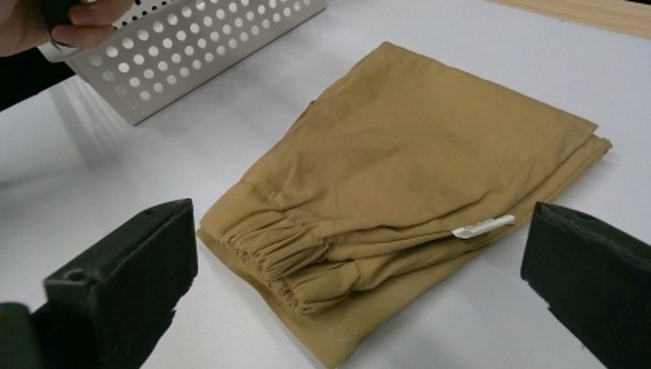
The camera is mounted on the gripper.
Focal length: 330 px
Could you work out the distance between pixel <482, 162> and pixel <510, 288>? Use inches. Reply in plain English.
distance from pixel <482, 162> to pixel <510, 288> is roughly 3 in

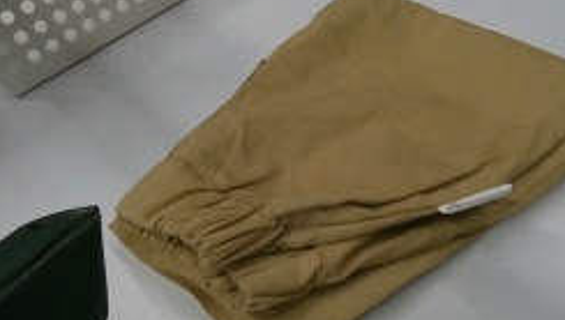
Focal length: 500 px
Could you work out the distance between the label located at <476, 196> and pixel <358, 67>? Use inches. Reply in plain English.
distance from the label located at <476, 196> to pixel <358, 67> is roughly 5 in

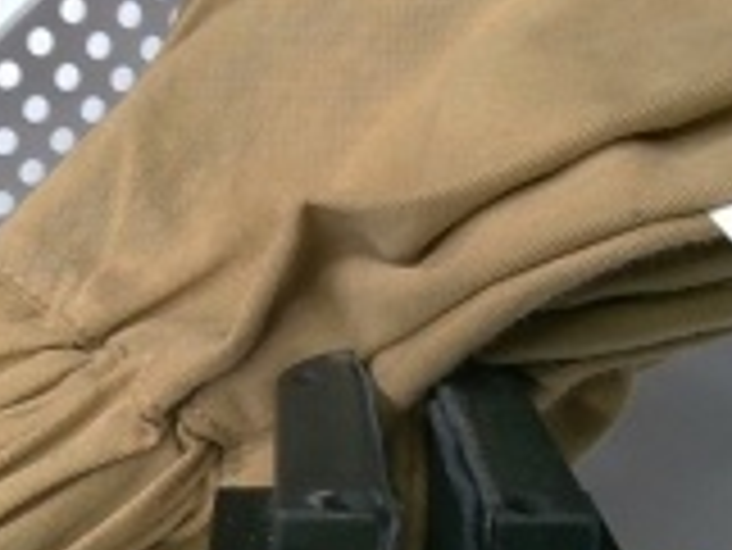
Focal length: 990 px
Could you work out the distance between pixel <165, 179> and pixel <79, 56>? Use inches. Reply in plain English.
distance from pixel <165, 179> to pixel <79, 56> is roughly 9 in

